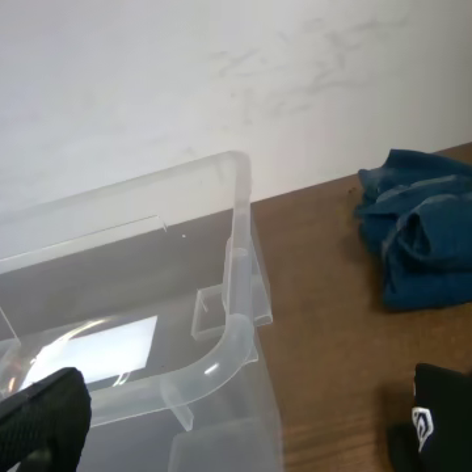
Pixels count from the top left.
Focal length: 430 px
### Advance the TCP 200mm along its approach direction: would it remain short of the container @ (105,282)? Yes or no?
Yes

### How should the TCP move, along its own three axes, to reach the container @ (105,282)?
Left: 200mm, down: 164mm, forward: 318mm

